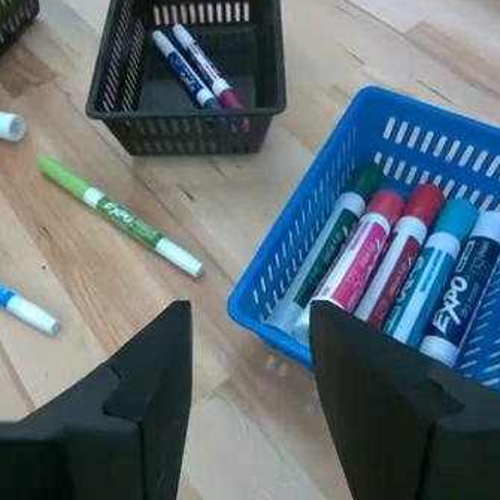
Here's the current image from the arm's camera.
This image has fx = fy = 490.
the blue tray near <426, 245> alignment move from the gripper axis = Right 11 cm and down 4 cm
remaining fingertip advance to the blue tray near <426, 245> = 14 cm
